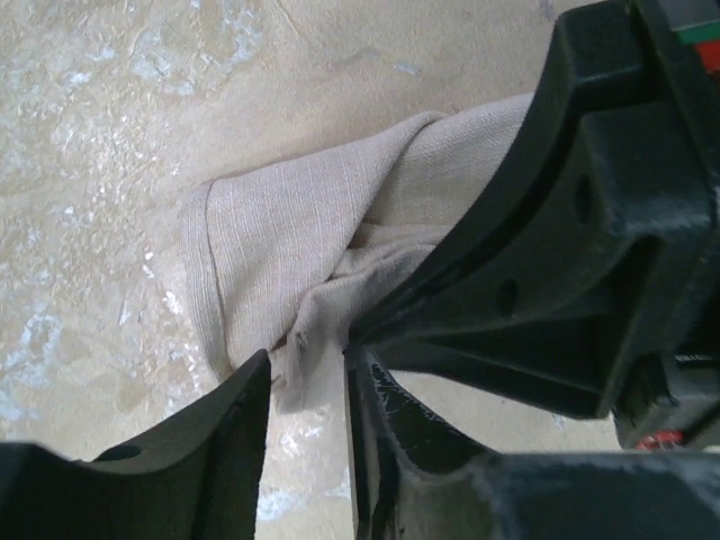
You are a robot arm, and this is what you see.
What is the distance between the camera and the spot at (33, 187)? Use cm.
16.7 cm
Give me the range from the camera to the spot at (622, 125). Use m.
0.072 m
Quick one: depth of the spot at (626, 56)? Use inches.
3.2 in
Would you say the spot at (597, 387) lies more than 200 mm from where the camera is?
no
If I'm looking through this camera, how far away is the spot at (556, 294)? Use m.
0.089 m
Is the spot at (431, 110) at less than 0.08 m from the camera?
no
